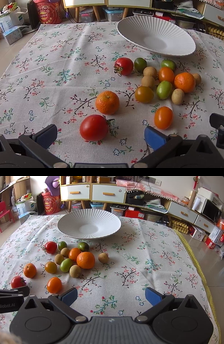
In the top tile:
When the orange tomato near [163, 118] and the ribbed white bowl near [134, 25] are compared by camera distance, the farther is the ribbed white bowl.
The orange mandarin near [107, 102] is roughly 0.036 m across.
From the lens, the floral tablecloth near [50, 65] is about 0.298 m away.
